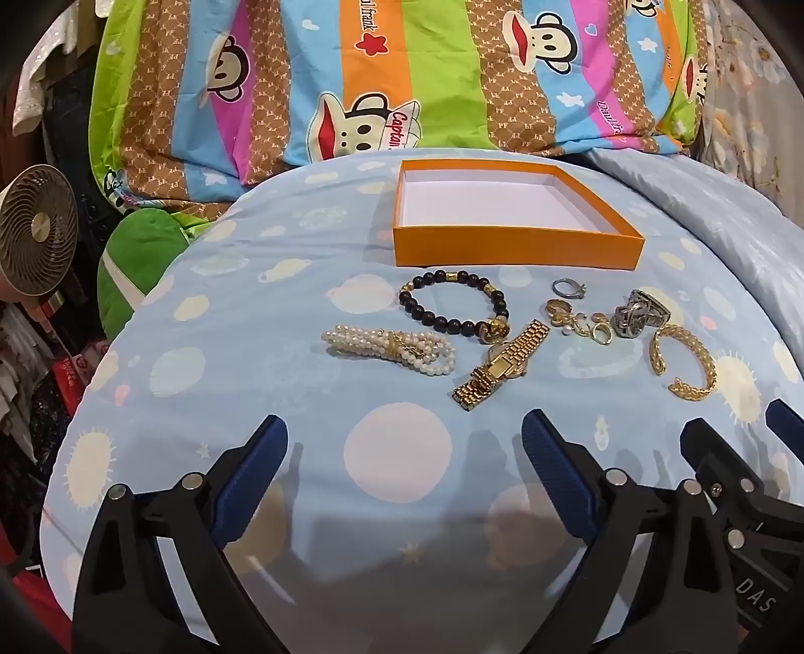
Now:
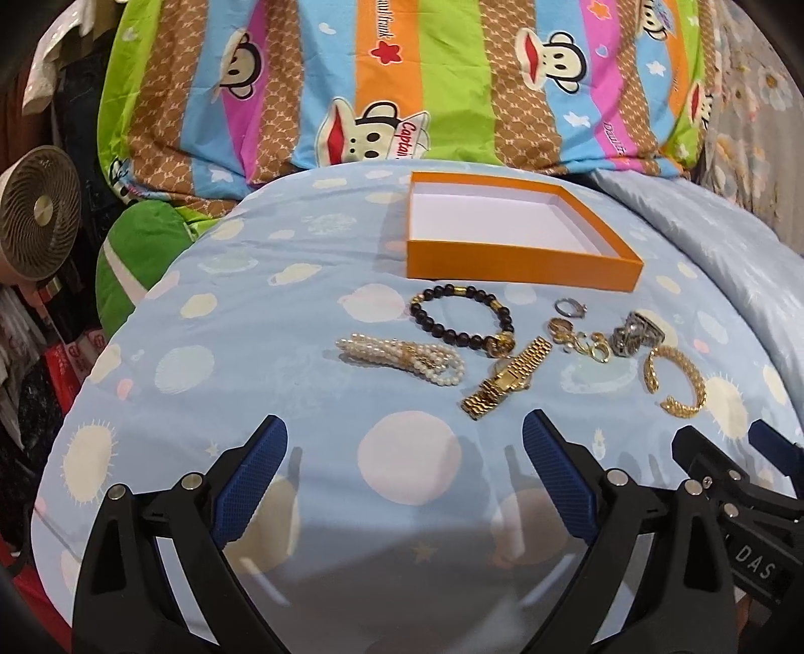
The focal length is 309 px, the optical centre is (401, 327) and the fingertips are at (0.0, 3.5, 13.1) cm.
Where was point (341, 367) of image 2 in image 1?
[329, 361]
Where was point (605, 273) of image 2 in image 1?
[605, 251]
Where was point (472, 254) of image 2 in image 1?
[462, 237]
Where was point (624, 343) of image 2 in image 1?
[627, 323]
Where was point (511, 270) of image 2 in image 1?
[505, 252]
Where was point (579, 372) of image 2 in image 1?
[578, 355]
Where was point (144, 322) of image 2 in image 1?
[140, 328]
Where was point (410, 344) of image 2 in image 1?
[397, 334]
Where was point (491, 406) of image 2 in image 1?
[484, 395]
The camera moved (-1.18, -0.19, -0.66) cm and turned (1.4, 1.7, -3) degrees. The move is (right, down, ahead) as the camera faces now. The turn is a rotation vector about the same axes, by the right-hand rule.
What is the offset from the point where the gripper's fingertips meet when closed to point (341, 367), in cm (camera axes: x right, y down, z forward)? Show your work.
In image 1: (329, 361)
Lens distortion: small
With the camera's turn undone = (329, 361) rotated by (-1.4, -1.7, 3) degrees = (317, 365)
Parallax in x = 317 - 341 = -24 px
Pixels from centre = 317 - 401 = -84 px
Depth = (focal length × move right - pixels from centre × move ahead) / parallax = (309 × (-1.18) - (-84) × (-0.66)) / (-24) = (-364.62 - 55.44) / (-24) = -420.06 / (-24) = 17.5 cm
Right of the camera = (x - centre x) × depth / focal length = (341 - 401) × 17.5 / 309 = -3.4 cm
Down from the camera = (y - centre y) × depth / focal length = (367 - 327) × 17.5 / 309 = 2.3 cm
Offset = (right, down, depth) - fingertips = (-3.4, 2.3, 17.5) - (0.0, 3.5, 13.1) = (-3.4, -1.2, 4.4) cm
Between the fingers? no
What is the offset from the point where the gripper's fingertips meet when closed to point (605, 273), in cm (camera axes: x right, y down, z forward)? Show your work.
In image 1: (605, 251)
Lens distortion: noticeable, but triangulation still works here
With the camera's turn undone = (605, 251) rotated by (-1.4, -1.7, 3) degrees = (594, 271)
Parallax in x = 594 - 605 = -11 px
Pixels from centre = 594 - 401 = 193 px
Depth = (focal length × move right - pixels from centre × move ahead) / parallax = (309 × (-1.18) - 193 × (-0.66)) / (-11) = (-364.62 - (-127.38)) / (-11) = -237.24 / (-11) = 21.6 cm
Right of the camera ≈ 17.1 cm
Down from the camera ≈ -4.5 cm
Offset = (right, down, depth) - fingertips = (17.1, -4.5, 21.6) - (0.0, 3.5, 13.1) = (17.1, -8.0, 8.5) cm
Between the fingers? no
